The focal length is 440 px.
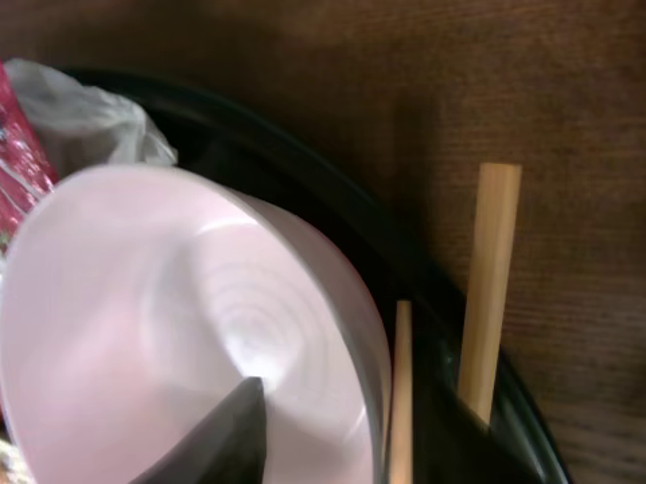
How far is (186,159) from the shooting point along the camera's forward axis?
0.151 m

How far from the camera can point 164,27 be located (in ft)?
0.526

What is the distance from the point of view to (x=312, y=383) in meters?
0.140

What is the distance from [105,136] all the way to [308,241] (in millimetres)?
82

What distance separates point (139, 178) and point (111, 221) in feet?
0.080

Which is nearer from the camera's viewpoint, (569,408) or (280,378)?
(569,408)

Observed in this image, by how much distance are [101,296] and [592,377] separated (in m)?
0.150

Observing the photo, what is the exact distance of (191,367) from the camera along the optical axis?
15.8 cm

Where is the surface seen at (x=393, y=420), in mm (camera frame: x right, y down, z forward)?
(17, 42, 102)

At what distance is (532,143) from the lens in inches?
4.50

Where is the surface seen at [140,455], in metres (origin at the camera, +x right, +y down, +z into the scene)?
(-0.061, 0.072, 0.148)

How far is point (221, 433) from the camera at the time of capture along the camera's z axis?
0.068m

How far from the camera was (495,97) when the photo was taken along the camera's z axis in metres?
0.117

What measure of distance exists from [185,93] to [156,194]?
0.032 metres

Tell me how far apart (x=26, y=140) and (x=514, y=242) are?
147 mm

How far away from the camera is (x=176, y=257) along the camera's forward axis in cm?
14.9

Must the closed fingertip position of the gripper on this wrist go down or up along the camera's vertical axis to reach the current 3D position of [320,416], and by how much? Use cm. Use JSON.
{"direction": "down", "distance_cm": 2.1}

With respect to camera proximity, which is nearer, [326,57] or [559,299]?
[559,299]

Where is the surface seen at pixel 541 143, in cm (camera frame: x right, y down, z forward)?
(5.8, -2.6, 11.3)

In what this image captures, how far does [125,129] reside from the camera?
0.470 ft

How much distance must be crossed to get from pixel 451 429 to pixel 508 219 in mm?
43

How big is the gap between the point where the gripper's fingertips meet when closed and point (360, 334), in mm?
15

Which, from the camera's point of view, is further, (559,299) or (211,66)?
(211,66)

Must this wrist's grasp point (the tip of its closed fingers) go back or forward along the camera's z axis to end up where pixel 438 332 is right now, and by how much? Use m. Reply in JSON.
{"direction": "forward", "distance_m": 0.026}

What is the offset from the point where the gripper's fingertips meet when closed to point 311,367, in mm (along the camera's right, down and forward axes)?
(-6, 6, 45)
